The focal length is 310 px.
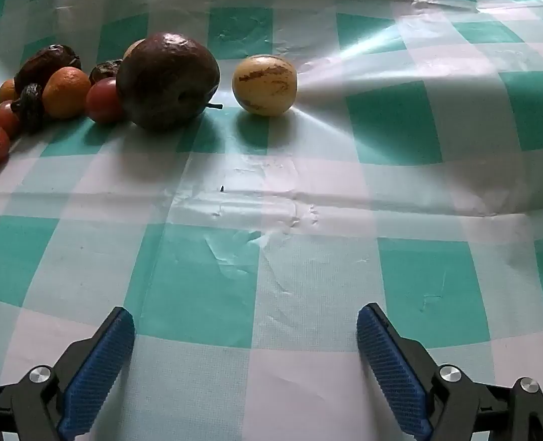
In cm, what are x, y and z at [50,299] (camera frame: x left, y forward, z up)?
(10.3, 11.5, -3.7)

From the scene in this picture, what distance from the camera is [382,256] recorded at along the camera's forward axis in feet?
0.462

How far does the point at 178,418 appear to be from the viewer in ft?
0.303

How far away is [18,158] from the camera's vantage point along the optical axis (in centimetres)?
17.9

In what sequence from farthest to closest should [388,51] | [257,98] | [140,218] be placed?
[388,51]
[257,98]
[140,218]

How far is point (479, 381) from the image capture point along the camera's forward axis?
4.00 inches

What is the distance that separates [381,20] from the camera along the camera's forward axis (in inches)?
8.95

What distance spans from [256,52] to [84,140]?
155 millimetres

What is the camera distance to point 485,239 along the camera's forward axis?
148 millimetres

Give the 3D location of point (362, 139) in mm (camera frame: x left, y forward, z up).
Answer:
(-60, 193, 53)

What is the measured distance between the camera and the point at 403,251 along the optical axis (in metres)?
0.143

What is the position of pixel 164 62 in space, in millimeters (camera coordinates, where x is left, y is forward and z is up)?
(59, 151, 90)

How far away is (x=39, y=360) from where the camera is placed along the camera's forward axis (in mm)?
96

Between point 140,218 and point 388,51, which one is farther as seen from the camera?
point 388,51

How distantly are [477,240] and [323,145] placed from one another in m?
0.111

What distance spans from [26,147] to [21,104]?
0.123 ft

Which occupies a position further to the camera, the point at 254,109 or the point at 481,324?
the point at 254,109

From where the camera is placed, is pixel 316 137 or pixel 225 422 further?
pixel 316 137

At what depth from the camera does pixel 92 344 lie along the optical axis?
79 mm

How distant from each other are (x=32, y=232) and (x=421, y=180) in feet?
0.760

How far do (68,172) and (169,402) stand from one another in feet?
0.512

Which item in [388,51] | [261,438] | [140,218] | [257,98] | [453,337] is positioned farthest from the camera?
[388,51]

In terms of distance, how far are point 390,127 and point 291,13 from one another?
142 mm
